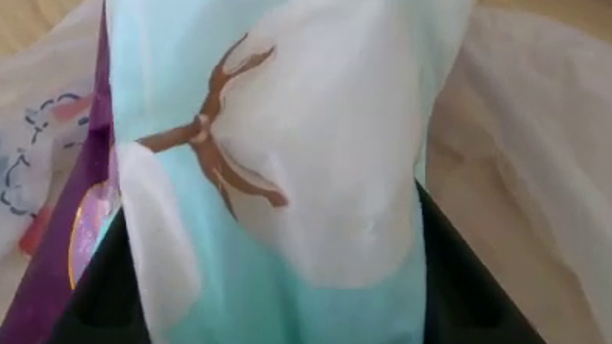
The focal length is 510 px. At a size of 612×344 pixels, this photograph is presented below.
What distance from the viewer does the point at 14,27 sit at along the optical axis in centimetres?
32.6

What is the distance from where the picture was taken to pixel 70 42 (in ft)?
0.795

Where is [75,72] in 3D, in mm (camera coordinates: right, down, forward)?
(-114, -50, 240)

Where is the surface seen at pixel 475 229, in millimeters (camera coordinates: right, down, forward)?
(75, 26, 239)

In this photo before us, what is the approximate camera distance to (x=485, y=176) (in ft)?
0.841

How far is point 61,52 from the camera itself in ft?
0.784

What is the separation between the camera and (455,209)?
245 millimetres

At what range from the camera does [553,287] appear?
0.749 ft

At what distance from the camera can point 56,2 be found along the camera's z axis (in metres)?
0.345

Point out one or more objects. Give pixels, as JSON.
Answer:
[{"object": "purple snack bag", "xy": [59, 282]}, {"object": "tissue pack", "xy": [284, 182]}]

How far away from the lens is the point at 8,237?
19.9 centimetres

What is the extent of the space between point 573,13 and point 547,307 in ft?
0.712
